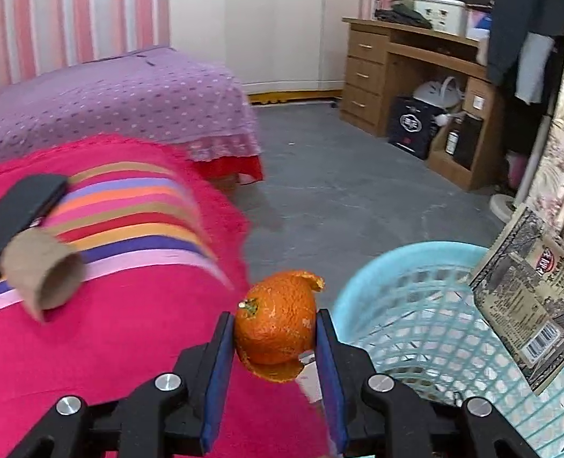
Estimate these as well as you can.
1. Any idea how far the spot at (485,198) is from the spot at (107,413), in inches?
68.1 inches.
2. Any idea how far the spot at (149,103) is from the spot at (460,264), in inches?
34.8 inches.
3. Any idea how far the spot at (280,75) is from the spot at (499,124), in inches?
65.9 inches.
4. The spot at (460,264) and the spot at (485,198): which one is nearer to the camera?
The spot at (460,264).
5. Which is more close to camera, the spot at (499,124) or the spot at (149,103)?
The spot at (149,103).
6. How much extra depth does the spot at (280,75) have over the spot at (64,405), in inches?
91.7 inches.
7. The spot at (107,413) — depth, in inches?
2.6 inches.
